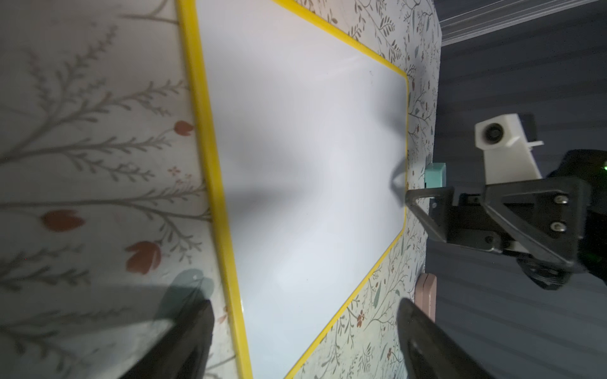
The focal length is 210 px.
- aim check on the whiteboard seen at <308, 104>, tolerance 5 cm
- No
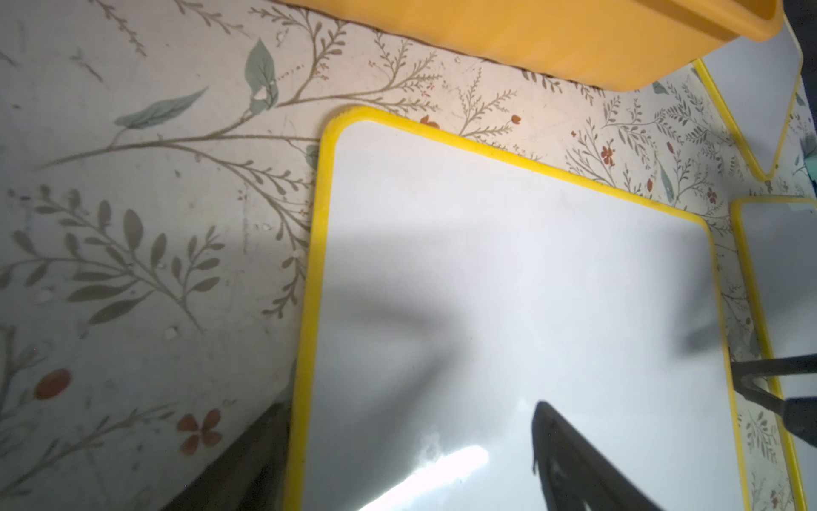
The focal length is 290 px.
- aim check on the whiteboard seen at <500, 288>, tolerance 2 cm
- No
